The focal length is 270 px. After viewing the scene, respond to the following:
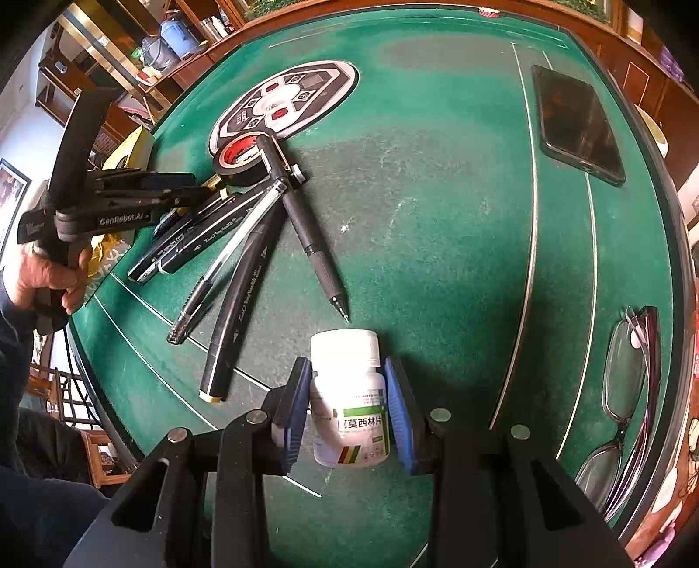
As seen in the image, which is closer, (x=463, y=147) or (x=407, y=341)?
(x=407, y=341)

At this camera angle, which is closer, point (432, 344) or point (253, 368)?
point (432, 344)

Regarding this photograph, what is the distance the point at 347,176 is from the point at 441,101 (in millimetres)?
113

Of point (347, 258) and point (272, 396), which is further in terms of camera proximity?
point (347, 258)

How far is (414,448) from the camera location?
0.066m

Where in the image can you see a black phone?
(577, 122)

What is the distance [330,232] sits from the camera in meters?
0.162

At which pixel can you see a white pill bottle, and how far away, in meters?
[350, 402], 0.098 meters

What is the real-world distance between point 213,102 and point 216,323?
390 millimetres

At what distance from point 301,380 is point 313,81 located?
308 millimetres

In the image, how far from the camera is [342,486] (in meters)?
0.115

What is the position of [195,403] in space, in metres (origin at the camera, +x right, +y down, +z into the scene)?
(-0.107, 0.077, 0.155)

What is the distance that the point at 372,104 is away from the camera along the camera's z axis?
0.634 ft

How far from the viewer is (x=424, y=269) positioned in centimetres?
13.8

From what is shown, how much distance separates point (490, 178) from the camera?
0.141m

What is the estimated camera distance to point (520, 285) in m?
0.119

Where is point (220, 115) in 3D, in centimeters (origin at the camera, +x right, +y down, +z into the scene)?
(-17.9, -25.0, 28.4)

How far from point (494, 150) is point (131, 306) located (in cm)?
35.3
